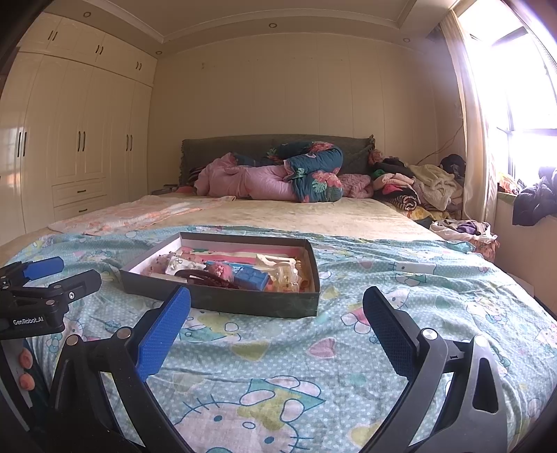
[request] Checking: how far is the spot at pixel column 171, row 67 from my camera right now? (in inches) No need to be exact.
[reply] 85
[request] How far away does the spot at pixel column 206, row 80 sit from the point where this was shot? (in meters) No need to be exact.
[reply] 2.17
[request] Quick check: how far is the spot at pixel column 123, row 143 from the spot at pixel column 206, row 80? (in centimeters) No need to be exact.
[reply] 134
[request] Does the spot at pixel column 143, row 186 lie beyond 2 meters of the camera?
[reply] Yes.
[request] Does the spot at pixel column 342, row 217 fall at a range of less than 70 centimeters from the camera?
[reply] No.
